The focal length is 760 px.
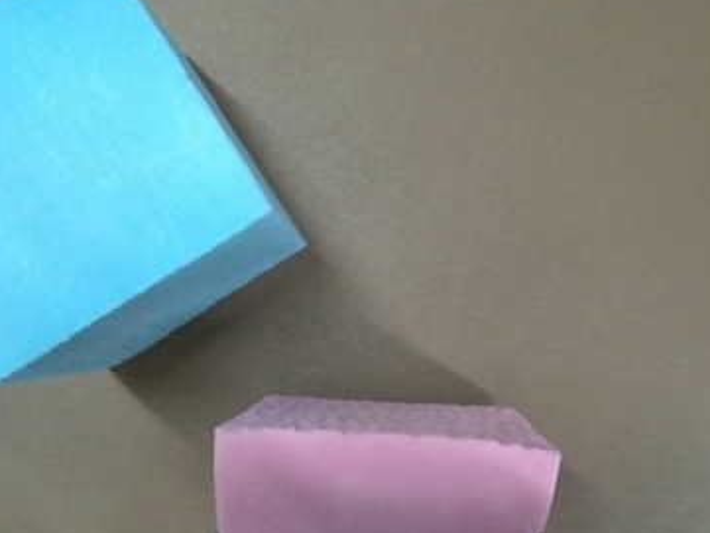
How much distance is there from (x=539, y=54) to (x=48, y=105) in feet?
0.40

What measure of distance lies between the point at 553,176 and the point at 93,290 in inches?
4.64

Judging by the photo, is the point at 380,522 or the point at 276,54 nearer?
the point at 380,522

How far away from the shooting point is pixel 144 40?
14.4 centimetres

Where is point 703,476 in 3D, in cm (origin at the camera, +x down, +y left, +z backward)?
(5.5, -9.1, -19.0)

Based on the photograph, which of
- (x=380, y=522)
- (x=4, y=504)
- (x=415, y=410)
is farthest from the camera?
(x=4, y=504)

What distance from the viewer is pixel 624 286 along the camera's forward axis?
195 mm

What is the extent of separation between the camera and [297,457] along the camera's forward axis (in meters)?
0.13

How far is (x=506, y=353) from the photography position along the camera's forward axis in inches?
7.67

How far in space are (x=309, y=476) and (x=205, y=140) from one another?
0.06 m

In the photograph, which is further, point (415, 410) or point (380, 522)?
point (415, 410)

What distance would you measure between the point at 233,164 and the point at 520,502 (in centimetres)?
8.0

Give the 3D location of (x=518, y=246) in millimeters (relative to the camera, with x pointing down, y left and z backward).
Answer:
(-5, -43, -197)

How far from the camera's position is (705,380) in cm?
19.2

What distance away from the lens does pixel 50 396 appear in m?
0.20

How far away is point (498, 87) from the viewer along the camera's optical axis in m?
0.20

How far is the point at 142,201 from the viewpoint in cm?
14.1

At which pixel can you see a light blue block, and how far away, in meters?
(48, 185), 0.142 meters
